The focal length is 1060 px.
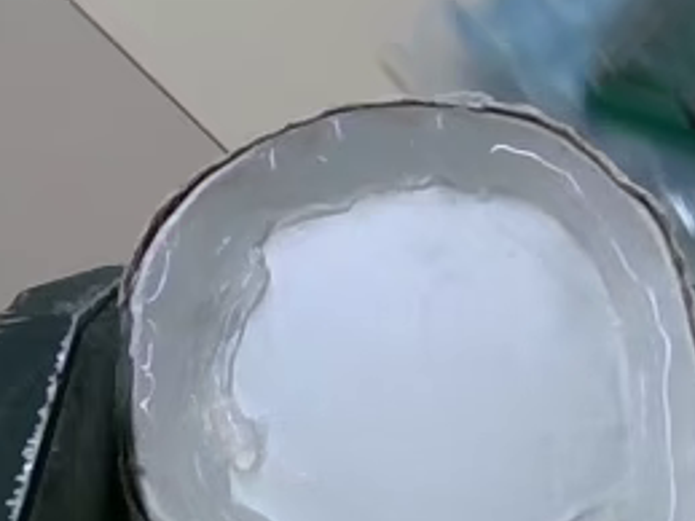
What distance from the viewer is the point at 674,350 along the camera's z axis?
0.279ft

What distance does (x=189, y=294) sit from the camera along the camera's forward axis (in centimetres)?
9.0

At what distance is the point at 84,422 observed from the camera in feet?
0.244

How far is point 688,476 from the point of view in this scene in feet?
0.256

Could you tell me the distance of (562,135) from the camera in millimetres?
99

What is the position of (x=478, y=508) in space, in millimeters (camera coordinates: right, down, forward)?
(10, 19, 81)

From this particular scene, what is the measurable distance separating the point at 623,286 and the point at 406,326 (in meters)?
0.019

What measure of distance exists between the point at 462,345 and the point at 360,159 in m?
0.021

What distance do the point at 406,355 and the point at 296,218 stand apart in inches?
0.66

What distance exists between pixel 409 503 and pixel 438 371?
0.012m

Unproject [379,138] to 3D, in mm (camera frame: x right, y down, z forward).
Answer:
(3, -12, 102)

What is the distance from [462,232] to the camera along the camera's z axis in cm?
9.6

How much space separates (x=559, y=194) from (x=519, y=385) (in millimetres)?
19

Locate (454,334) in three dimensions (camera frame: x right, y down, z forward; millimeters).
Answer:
(9, 6, 91)

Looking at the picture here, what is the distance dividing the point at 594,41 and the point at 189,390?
1.488 feet

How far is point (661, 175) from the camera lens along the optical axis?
423 millimetres

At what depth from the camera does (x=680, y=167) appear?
1.399 ft

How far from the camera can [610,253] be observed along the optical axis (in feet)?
0.305
